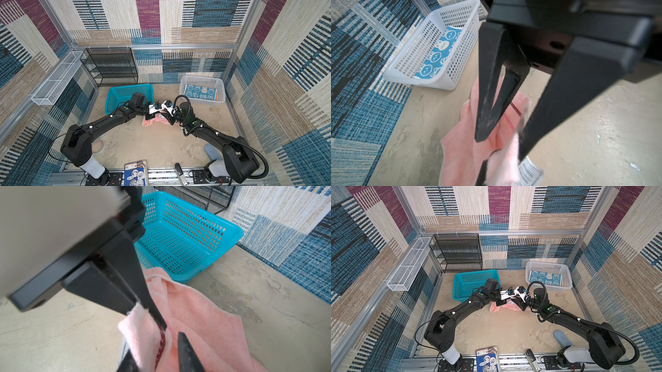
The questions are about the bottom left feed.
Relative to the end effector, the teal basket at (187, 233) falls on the right.
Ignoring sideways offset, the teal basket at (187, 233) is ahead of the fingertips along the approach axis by 0.395 meters.
